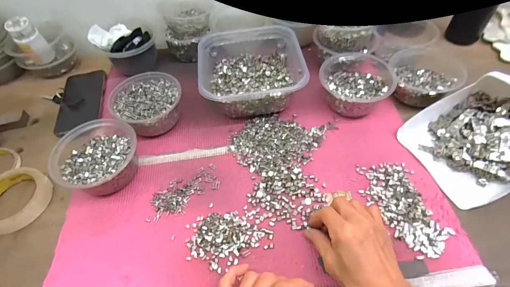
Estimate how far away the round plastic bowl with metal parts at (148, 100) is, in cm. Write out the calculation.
Edges: (106, 103), (179, 103)
Actual span: about 12.4 cm
Apparent span = 179 - 106 = 73 px
Focal length: about 290 px
Depth = focal length * actual span / apparent span = 290 * 12.4 / 73 = 49.3 cm
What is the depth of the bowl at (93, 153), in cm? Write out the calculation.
Edges: (48, 158), (137, 158)
Actual span: about 13.2 cm
Apparent span = 137 - 48 = 89 px
Depth = focal length * actual span / apparent span = 290 * 13.2 / 89 = 43.0 cm
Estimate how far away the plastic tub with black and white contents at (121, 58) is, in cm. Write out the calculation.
Edges: (88, 40), (154, 40)
Actual span: about 13.2 cm
Apparent span = 154 - 88 = 66 px
Depth = focal length * actual span / apparent span = 290 * 13.2 / 66 = 58.0 cm
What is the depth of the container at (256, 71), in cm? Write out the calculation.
Edges: (197, 71), (309, 71)
Actual span: about 19.8 cm
Apparent span = 309 - 197 = 112 px
Depth = focal length * actual span / apparent span = 290 * 19.8 / 112 = 51.3 cm
